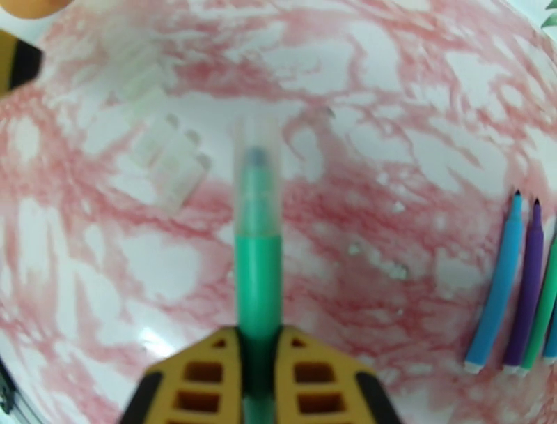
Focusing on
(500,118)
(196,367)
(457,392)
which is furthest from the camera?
(500,118)

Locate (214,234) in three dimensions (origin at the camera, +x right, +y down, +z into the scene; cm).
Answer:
(-2.8, 1.9, 16.6)

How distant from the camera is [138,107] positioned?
0.663ft

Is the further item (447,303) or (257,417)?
(447,303)

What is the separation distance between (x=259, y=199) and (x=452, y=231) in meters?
0.132

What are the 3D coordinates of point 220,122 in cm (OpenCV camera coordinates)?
(-2.8, -5.2, 18.7)

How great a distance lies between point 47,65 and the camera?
0.840 feet

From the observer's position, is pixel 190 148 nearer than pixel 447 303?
No

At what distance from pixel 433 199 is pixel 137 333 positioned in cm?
20.0

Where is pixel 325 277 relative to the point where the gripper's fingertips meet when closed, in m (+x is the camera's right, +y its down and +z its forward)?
(0.032, -0.007, 0.061)

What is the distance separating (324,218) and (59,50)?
1.224 ft

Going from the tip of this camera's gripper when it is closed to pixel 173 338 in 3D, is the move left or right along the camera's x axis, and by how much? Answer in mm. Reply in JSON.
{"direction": "left", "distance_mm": 55}

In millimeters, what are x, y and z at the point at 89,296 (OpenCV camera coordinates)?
(-121, 66, 167)

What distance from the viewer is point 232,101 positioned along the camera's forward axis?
0.190m

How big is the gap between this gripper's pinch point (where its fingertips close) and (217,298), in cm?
7.2

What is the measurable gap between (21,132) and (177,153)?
0.731 ft

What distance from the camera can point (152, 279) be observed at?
6.45 inches

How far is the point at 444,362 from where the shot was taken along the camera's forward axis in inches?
4.91

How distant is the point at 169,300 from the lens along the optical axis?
159mm

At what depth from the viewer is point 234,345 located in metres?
0.075

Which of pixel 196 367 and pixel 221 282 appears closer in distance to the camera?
pixel 196 367

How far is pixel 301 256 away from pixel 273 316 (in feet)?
0.253

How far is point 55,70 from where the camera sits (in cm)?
24.7

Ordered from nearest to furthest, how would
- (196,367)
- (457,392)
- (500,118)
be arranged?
(196,367) → (457,392) → (500,118)

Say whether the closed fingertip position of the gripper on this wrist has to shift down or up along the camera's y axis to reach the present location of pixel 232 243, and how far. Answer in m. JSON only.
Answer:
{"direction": "up", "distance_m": 0.025}

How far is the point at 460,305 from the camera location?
0.133m

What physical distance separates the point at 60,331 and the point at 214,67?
0.236 metres
